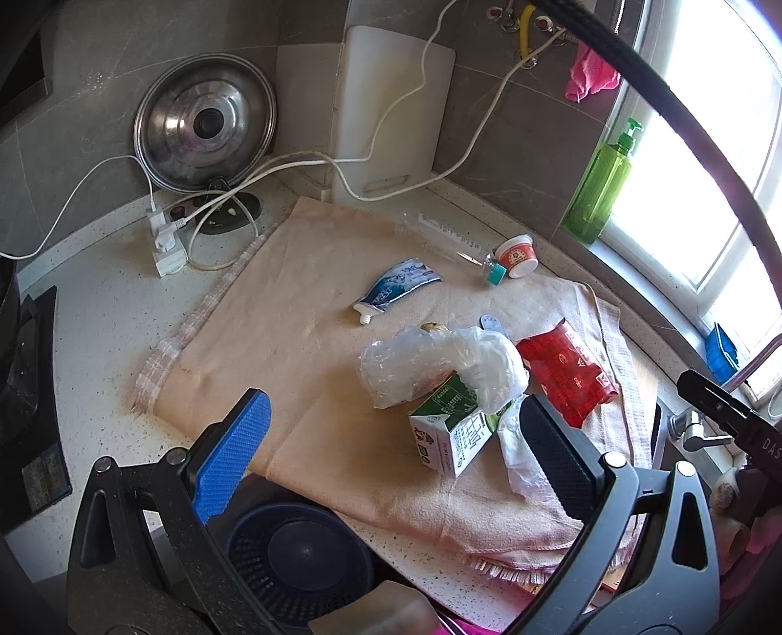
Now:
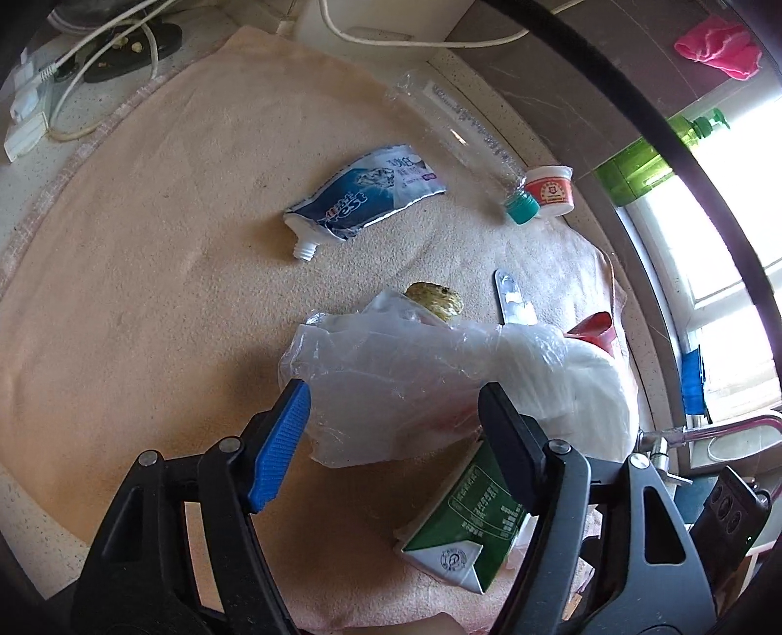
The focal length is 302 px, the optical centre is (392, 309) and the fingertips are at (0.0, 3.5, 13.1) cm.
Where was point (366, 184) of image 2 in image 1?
[390, 284]
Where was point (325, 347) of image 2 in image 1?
[377, 350]
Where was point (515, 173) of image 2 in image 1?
[485, 253]
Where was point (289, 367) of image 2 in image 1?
[361, 362]
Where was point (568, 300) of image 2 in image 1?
[547, 324]
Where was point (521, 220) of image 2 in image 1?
[496, 282]
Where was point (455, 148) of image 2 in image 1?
[446, 251]
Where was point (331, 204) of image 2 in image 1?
[374, 297]
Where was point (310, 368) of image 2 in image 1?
[370, 360]
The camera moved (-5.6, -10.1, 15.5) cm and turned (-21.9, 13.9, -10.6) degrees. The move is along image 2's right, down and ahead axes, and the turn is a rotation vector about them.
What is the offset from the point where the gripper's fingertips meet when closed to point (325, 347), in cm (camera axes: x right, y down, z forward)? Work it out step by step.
In image 1: (377, 350)
Lens distortion: small
Without the rotation = (377, 350) rotated by (21.9, -13.9, 10.6) degrees = (303, 221)
Shift in y = 221 - 347 = -126 px
Pixels from centre = 221 - 309 = -88 px
Depth = (focal length · move down - pixels from centre · move ahead) / shift = (302 · (-10.1) - (-88) · 15.5) / (-126) = (-3050.2 - (-1364)) / (-126) = -1686.2 / (-126) = 13.4 cm
Right of the camera = (x - centre x) · depth / focal length = (325 - 392) · 13.4 / 302 = -3.0 cm
Down from the camera = (y - centre y) · depth / focal length = (347 - 309) · 13.4 / 302 = 1.7 cm
From the fingertips = (right, down, depth) - fingertips = (-3.0, 1.7, 13.4) - (0.0, 3.5, 13.1) = (-3.0, -1.8, 0.3) cm
Would the fingertips close on that exact spot? maybe
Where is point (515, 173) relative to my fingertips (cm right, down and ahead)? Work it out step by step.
In image 1: (485, 253)
Lens distortion: too large to triangulate
Estimated depth ≈ 25.3 cm
Right of the camera ≈ 11.9 cm
Down from the camera ≈ -13.1 cm
From the fingertips = (right, down, depth) - fingertips = (11.9, -13.1, 25.3) - (0.0, 3.5, 13.1) = (11.9, -16.6, 12.2) cm
Would the fingertips close on that exact spot? no
